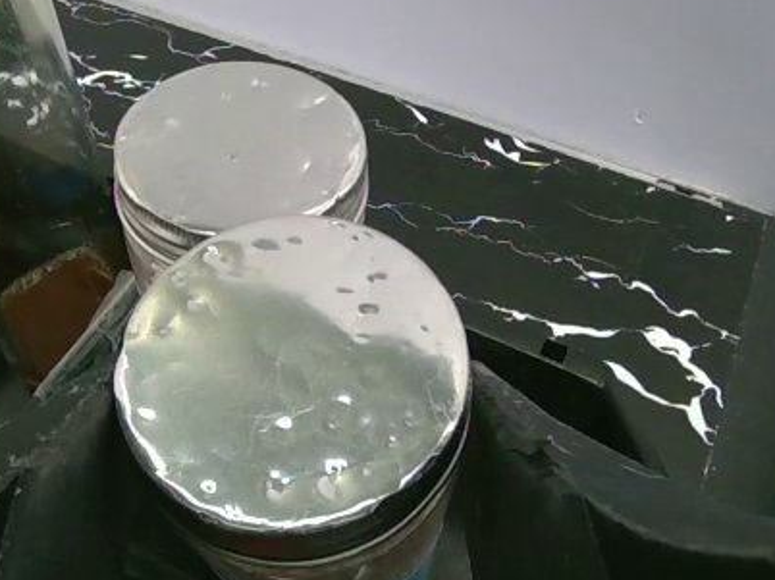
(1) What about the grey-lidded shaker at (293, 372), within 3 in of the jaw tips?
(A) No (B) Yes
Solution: (B)
